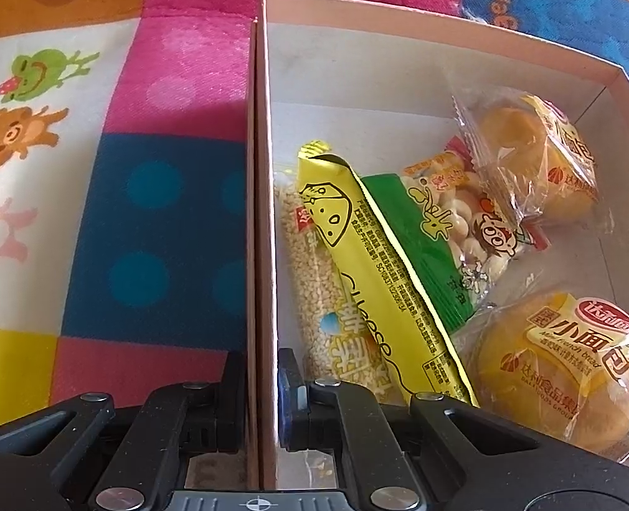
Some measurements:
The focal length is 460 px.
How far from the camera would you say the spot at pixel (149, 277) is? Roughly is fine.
Roughly 17 cm
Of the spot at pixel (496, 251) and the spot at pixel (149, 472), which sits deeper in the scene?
The spot at pixel (496, 251)
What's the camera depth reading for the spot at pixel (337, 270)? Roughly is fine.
Roughly 16 cm
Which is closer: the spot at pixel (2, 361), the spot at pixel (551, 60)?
The spot at pixel (2, 361)
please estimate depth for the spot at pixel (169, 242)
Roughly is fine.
Roughly 18 cm
